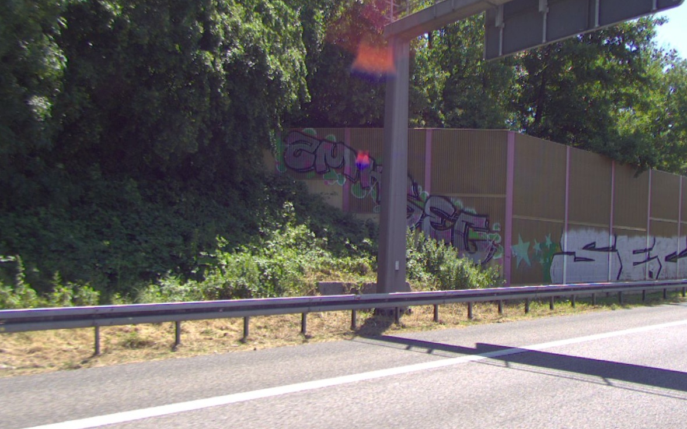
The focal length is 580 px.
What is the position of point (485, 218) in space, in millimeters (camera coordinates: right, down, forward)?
(5164, 174, 21131)

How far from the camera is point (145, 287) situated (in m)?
12.0

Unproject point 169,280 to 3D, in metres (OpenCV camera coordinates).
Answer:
(-3.58, 1.31, 11.87)

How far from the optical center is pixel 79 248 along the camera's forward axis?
1200 cm

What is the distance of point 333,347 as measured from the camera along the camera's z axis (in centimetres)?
945

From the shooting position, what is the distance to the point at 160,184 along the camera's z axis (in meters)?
16.4

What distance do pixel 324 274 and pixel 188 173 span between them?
19.5 feet

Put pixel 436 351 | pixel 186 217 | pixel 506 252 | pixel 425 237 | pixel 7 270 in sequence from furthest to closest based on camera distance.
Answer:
pixel 506 252 → pixel 425 237 → pixel 186 217 → pixel 7 270 → pixel 436 351

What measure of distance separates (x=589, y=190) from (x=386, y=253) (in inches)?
549

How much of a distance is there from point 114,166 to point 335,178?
8.15 m

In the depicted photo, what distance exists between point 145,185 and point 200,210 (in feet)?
6.55

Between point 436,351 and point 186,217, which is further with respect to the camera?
point 186,217

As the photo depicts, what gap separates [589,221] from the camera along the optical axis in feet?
81.2

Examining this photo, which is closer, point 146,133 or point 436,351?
point 436,351

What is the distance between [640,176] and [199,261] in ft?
75.8

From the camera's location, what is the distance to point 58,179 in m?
15.0

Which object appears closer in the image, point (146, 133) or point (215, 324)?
point (215, 324)

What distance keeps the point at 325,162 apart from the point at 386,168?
23.1 feet

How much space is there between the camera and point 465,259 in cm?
1764

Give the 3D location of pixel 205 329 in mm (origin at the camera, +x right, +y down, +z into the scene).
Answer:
(-2624, 2109, 10878)

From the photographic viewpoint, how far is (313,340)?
34.1ft

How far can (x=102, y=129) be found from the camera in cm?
1490

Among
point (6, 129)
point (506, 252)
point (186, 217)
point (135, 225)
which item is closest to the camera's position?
point (6, 129)
